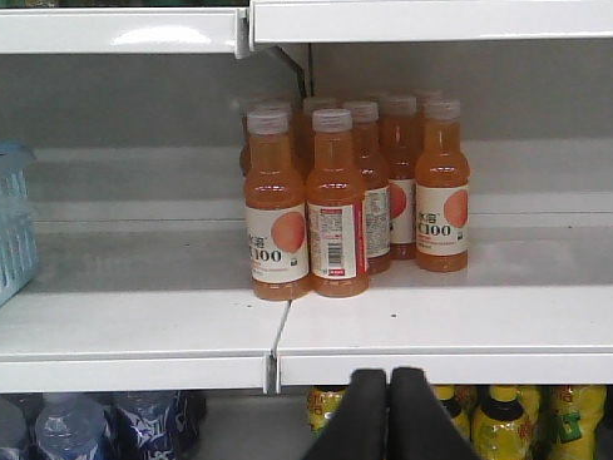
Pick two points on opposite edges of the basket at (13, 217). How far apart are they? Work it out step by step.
Real size ~ 16.6 cm
Edge pixels: (13, 143), (13, 295)
Size in the image = 295 - 143 = 152 px
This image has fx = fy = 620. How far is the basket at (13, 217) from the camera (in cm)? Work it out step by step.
Depth = focal length * real size / size in the image = 620 * 16.6 / 152 = 67.7 cm
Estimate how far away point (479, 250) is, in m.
0.799
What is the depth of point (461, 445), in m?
0.088
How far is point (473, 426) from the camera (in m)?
0.701
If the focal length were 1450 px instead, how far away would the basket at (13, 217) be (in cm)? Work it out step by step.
Depth = focal length * real size / size in the image = 1450 * 16.6 / 152 = 158.4 cm
